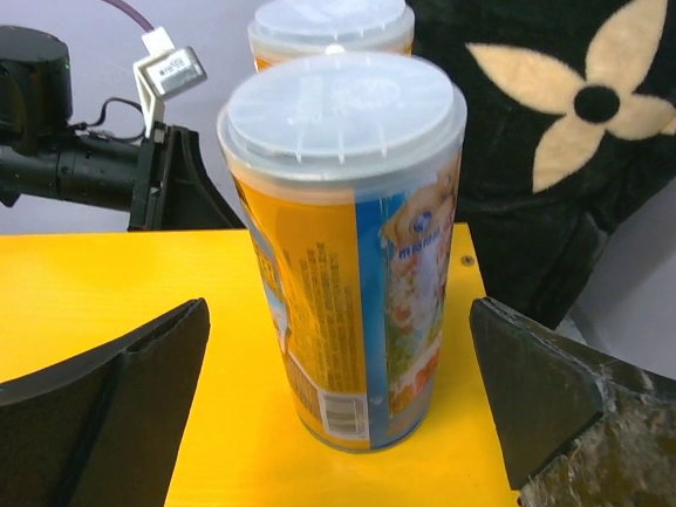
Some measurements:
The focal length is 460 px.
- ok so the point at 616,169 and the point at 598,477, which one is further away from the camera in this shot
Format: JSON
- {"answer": "point at 616,169"}
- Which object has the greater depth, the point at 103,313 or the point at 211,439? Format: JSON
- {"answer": "point at 103,313"}
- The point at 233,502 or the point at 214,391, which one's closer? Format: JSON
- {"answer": "point at 233,502"}
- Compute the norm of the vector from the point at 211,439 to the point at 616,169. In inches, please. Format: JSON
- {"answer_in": 15.0}
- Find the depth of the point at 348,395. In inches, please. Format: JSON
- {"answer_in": 6.5}
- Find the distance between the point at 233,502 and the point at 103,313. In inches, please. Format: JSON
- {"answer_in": 5.4}
